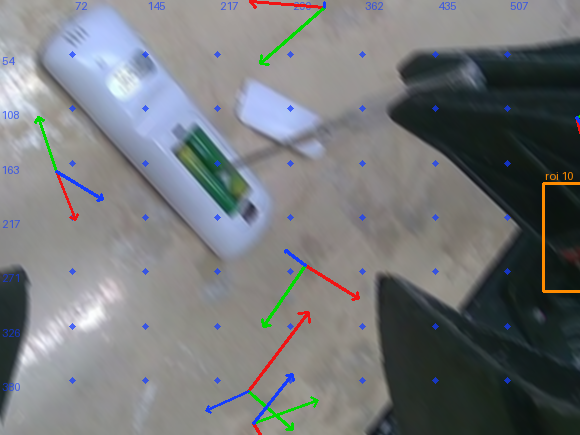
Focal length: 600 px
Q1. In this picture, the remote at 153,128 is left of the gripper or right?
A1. left

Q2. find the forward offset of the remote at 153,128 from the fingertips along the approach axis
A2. ~12.8 cm

